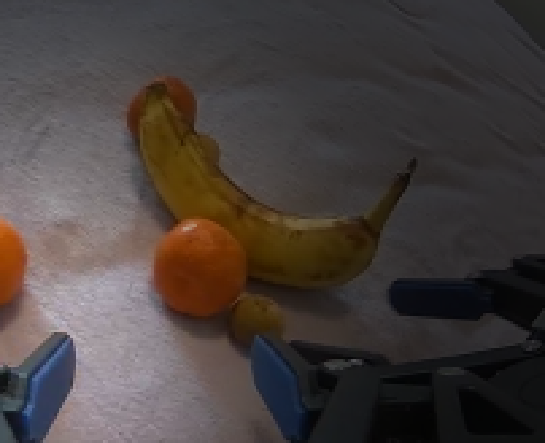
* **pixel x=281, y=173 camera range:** 34.1 cm
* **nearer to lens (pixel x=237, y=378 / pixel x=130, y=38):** Pixel x=237, y=378
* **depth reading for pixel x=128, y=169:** 29.4 cm
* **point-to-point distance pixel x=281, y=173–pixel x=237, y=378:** 14.3 cm
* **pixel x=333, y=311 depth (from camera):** 29.7 cm
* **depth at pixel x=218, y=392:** 24.1 cm
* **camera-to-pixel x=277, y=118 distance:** 37.2 cm
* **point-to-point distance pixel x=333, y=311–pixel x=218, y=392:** 8.8 cm
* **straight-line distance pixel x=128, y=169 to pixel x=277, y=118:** 12.5 cm
